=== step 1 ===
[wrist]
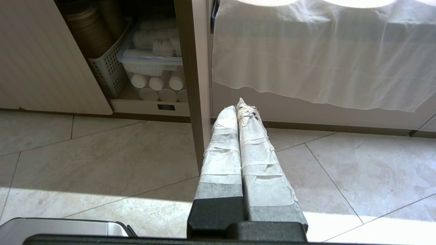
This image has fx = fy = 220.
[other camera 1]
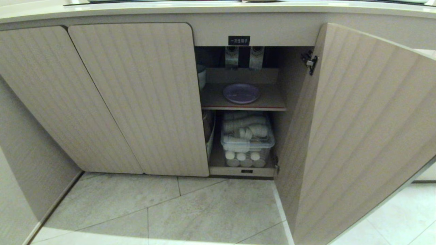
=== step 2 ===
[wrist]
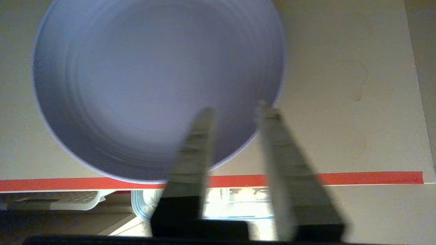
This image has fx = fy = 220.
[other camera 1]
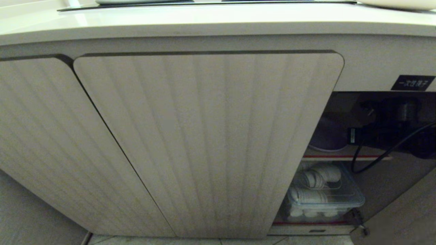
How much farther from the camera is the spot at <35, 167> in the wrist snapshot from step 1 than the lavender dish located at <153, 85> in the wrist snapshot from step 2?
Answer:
631 millimeters
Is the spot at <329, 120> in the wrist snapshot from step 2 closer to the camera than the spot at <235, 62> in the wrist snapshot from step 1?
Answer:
Yes
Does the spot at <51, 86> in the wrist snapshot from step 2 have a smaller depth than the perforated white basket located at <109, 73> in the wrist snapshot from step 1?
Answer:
Yes
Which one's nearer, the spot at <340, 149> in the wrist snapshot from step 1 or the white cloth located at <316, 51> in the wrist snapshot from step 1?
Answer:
The white cloth located at <316, 51> in the wrist snapshot from step 1
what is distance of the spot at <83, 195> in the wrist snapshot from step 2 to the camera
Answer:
428 millimeters
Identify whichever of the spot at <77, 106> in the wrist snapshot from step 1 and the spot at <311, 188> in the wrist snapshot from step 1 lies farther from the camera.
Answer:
The spot at <77, 106> in the wrist snapshot from step 1
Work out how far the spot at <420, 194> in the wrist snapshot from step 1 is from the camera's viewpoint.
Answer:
754 millimeters
